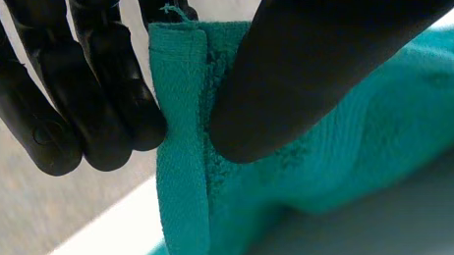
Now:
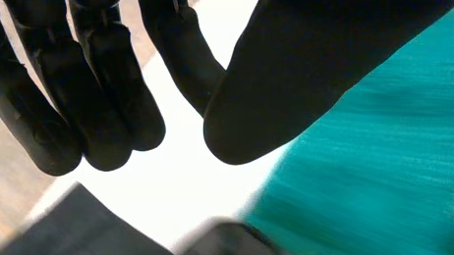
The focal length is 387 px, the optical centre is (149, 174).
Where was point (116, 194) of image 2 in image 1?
out of view
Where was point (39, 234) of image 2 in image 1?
out of view
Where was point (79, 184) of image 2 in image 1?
out of view
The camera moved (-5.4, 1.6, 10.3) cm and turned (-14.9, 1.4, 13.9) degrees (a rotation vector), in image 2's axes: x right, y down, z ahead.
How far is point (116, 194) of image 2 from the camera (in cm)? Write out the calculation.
Match in image 1: out of view, so can't triangulate
Depth by eye ≈ 46.4 cm
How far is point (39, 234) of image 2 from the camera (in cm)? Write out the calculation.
Match in image 1: out of view, so can't triangulate
Depth by eye ≈ 28.9 cm
